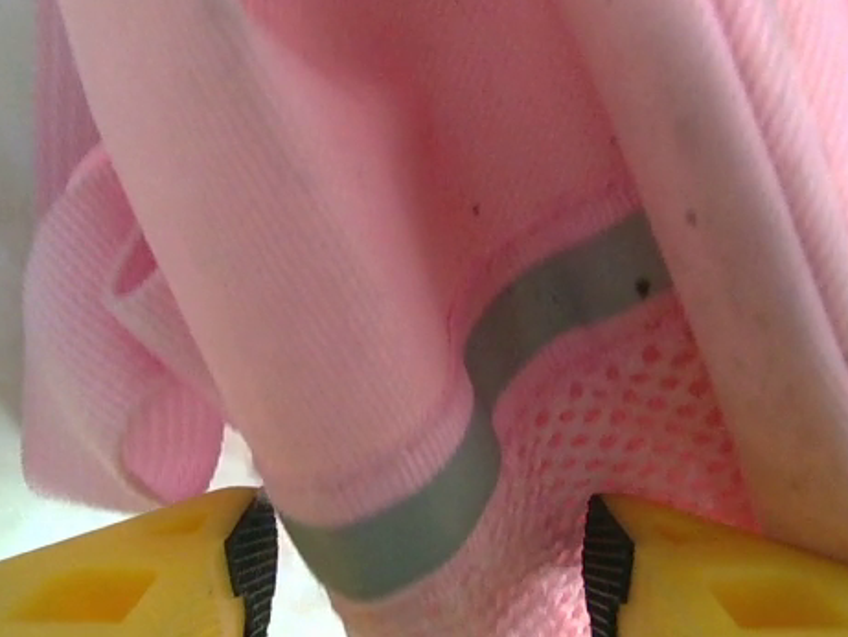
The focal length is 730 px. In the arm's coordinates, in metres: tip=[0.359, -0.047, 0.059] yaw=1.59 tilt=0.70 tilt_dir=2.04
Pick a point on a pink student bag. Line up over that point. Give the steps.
Pink student bag: pixel (517, 166)
Spot straight below the gripper: (431, 528)
Gap right in the image ≈ 0.004 m
Gap up in the image ≈ 0.046 m
Image right, in the arm's axes = (cos(yaw), sin(yaw)) = (cos(1.59), sin(1.59)) = (-0.019, 1.000)
Image up, in the arm's axes = (-sin(yaw), cos(yaw)) = (-1.000, -0.019)
Move = gap right × image right + gap up × image up = 0.004 × (-0.019, 1.000) + 0.046 × (-1.000, -0.019) = (-0.046, 0.003) m
New position = tip + move = (0.359, -0.047) + (-0.046, 0.003) = (0.313, -0.044) m
Distance to move = √((-0.046)² + 0.003²) = 0.046 m
Lined up to begin with (within 0.02 m)? 0.046 ≥ 0.02, so no
